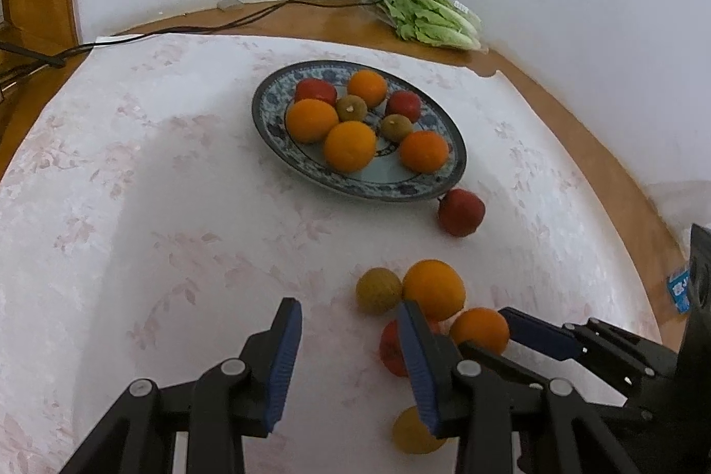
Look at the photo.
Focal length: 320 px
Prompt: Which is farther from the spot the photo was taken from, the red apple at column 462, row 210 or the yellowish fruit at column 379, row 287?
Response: red apple

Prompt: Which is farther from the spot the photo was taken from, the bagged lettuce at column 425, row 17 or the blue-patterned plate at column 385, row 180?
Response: bagged lettuce

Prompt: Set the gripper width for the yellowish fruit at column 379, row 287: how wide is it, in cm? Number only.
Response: 2.3

